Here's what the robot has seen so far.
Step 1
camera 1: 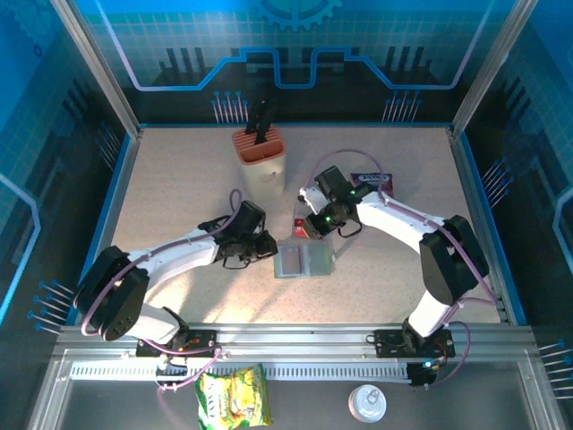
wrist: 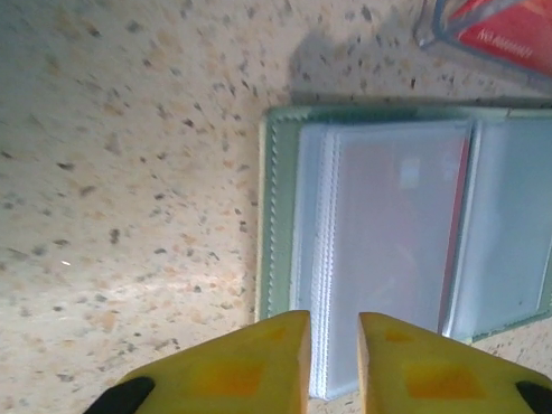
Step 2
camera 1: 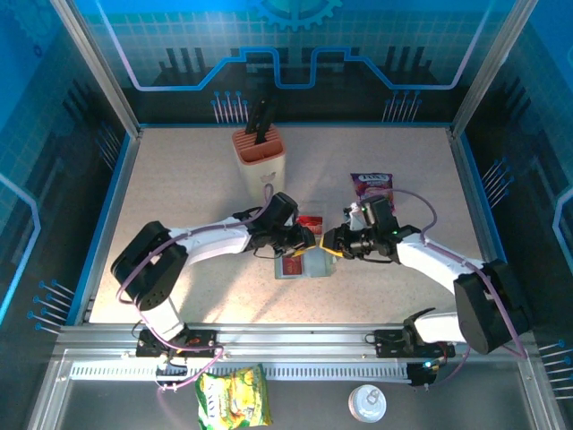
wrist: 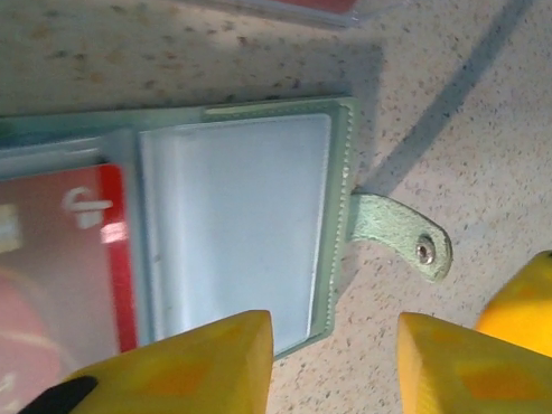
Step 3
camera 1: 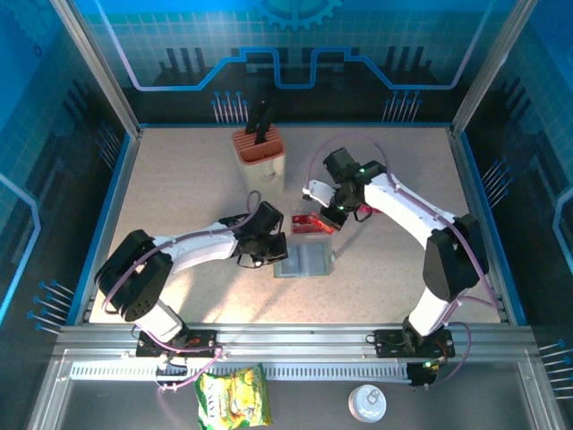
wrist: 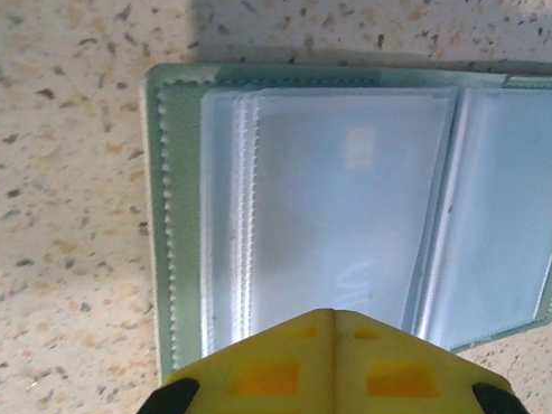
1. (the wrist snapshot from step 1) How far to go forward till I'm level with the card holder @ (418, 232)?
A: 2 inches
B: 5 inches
A
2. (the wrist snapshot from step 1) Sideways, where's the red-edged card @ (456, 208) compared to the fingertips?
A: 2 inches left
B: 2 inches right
B
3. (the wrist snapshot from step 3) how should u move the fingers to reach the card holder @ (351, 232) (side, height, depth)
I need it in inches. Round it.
0 inches right, 0 inches up and 1 inch forward
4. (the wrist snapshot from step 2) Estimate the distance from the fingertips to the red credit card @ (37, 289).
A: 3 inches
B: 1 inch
A
